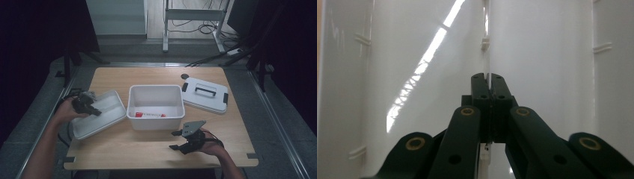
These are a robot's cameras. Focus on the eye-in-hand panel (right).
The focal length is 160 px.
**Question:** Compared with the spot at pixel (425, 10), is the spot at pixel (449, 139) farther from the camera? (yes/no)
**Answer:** No

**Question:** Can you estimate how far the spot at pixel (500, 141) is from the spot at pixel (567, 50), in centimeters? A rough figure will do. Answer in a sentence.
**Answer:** The estimated distance from the spot at pixel (500, 141) to the spot at pixel (567, 50) is 15 cm.

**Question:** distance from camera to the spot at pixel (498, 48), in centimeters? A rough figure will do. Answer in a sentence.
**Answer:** From where the picture was taken, the spot at pixel (498, 48) is about 17 cm away.

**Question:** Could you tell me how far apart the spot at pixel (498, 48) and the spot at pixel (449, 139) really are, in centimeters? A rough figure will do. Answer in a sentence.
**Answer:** As the crow flies, the spot at pixel (498, 48) to the spot at pixel (449, 139) is 13 cm.

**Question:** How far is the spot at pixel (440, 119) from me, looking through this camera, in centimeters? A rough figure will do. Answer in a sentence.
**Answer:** The camera is separated from the spot at pixel (440, 119) by 17 cm.

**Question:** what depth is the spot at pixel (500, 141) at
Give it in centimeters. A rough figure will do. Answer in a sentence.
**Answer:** As far as I can tell, the spot at pixel (500, 141) is 9 cm from the camera.

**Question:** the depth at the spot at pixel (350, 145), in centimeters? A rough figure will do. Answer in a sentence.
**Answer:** As far as I can tell, the spot at pixel (350, 145) is 14 cm from the camera.

